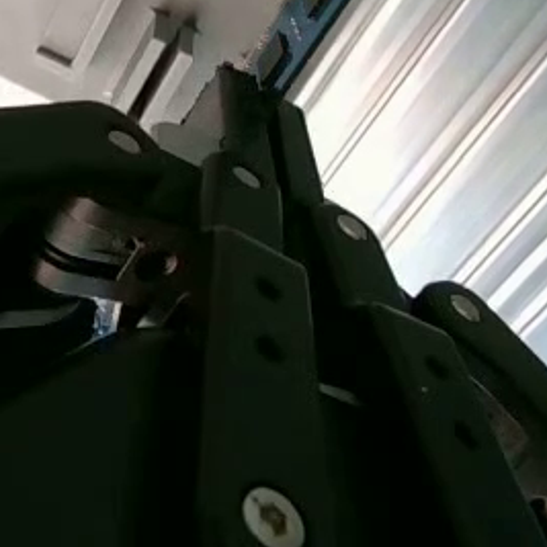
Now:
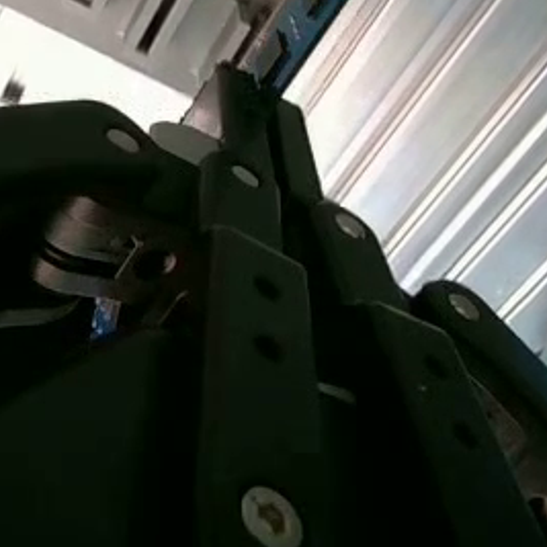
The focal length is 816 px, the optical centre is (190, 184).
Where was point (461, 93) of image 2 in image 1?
[506, 159]
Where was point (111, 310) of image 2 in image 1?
moved
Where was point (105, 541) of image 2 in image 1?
on the gripper
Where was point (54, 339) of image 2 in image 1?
on the gripper
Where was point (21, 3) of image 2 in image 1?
out of view
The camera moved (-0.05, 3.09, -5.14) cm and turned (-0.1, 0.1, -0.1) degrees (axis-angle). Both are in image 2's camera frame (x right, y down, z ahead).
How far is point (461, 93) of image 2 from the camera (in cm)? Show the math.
Same point in image 1: (506, 159)
Lens distortion: small
With the camera's turn undone = (506, 159) rotated by (0.1, -0.1, 0.1) degrees = (504, 158)
Parallax in y = 158 - 93 = 65 px
Pixels from centre = 158 - 184 = -26 px
Depth = (focal length · move down - pixels from centre · move ahead) / parallax = (816 · 3.09 - (-26) · (-5.14)) / 65 = (2521.44 - 133.64) / 65 = 2387.8 / 65 = 36.7 cm
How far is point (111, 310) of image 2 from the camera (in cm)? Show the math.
Same point in image 1: it moved, so can't triangulate
Depth by eye ≈ 11.3 cm
